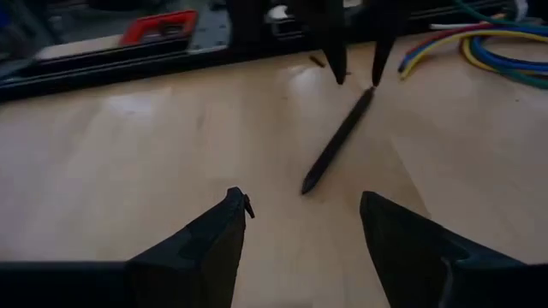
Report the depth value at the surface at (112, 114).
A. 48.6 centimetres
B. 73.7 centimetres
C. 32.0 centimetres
C. 32.0 centimetres
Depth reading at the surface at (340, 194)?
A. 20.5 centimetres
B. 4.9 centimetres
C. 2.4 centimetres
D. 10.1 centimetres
A. 20.5 centimetres
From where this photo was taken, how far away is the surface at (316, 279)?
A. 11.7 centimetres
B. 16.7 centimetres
B. 16.7 centimetres
